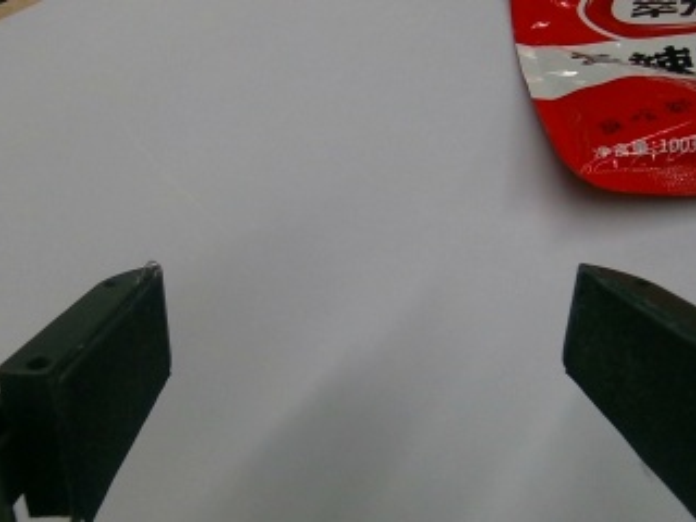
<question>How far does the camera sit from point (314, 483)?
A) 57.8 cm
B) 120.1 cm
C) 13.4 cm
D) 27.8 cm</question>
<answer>C</answer>
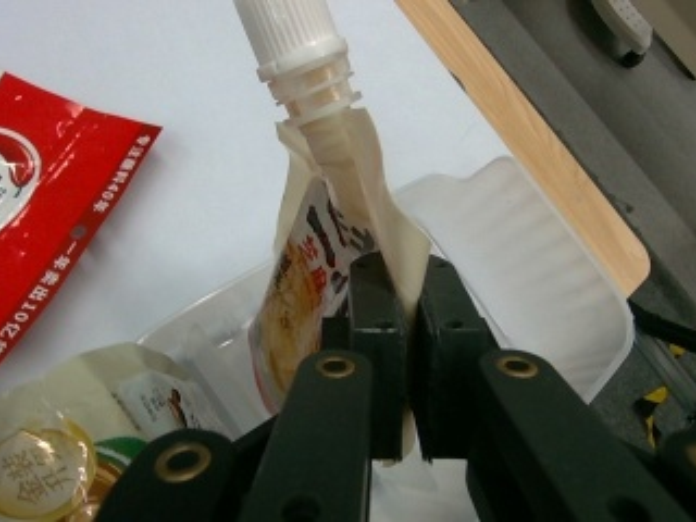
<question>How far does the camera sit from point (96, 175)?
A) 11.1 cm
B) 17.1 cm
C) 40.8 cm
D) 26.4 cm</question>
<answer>D</answer>
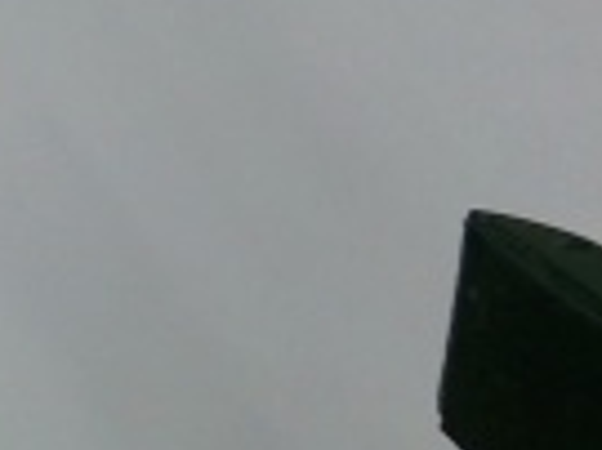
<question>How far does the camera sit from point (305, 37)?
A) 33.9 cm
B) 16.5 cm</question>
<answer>A</answer>
